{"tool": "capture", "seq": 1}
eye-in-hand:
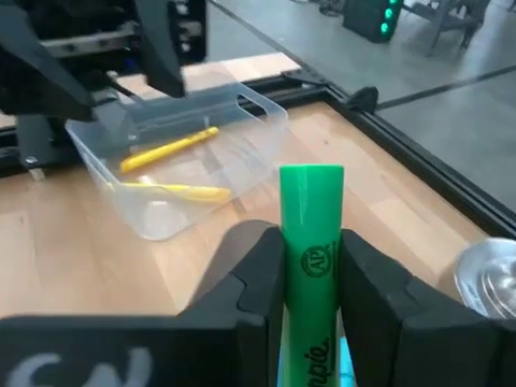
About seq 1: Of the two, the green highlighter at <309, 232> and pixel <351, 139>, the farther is pixel <351, 139>.
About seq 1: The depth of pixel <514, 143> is 191 centimetres.
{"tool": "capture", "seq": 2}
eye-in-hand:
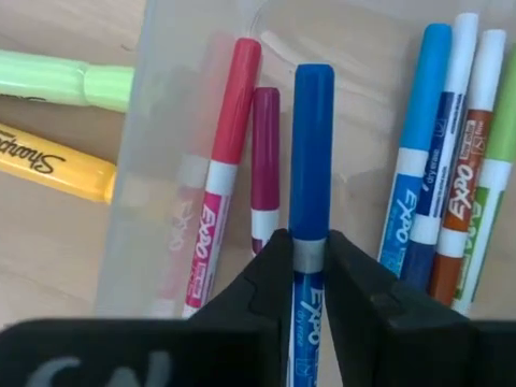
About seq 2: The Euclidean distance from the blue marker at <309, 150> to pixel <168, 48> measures 8 centimetres.
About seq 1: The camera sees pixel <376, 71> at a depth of 244 centimetres.
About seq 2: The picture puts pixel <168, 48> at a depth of 14 centimetres.
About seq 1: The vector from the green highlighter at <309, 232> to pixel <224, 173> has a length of 33 centimetres.
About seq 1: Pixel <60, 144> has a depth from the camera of 41 centimetres.
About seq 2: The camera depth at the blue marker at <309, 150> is 10 centimetres.
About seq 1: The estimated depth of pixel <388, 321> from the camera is 6 centimetres.
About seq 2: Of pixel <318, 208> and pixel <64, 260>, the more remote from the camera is pixel <64, 260>.
